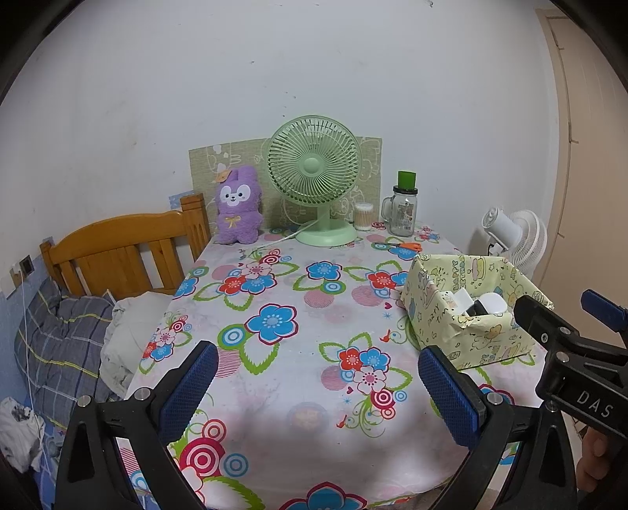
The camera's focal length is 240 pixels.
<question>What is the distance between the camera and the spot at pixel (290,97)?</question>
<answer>The spot at pixel (290,97) sits 0.558 m from the camera.</answer>
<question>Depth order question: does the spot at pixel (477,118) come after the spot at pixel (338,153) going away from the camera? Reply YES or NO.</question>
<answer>YES</answer>
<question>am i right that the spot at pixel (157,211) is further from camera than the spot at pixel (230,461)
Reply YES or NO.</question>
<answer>YES</answer>
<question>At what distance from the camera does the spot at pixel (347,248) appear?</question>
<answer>The image puts the spot at pixel (347,248) at a depth of 0.597 m.</answer>
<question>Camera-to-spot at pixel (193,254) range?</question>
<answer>The camera sees the spot at pixel (193,254) at a depth of 0.712 m.</answer>
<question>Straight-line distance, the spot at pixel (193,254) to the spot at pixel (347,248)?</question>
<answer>As the crow flies, the spot at pixel (193,254) to the spot at pixel (347,248) is 0.490 m.</answer>
